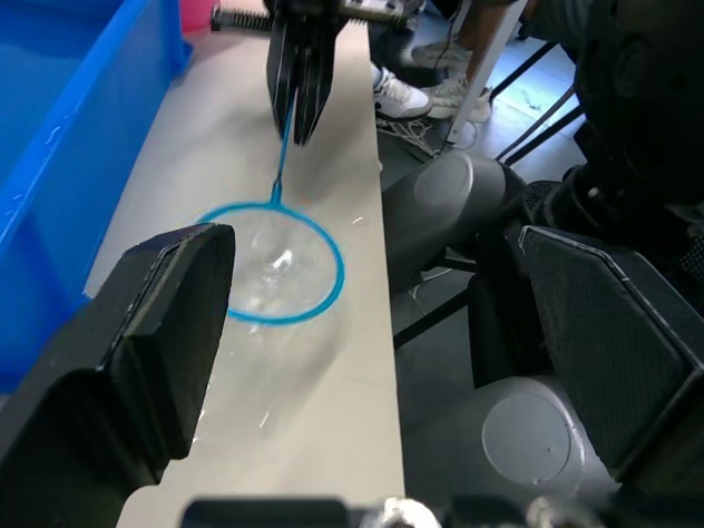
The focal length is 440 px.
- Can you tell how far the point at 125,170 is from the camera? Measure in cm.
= 28.5
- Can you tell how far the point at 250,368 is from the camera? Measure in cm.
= 23.6
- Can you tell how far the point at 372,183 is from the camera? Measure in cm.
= 33.6
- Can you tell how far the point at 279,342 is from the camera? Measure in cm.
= 24.8
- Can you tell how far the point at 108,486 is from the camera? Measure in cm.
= 6.1
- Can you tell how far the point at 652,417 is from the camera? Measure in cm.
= 6.2
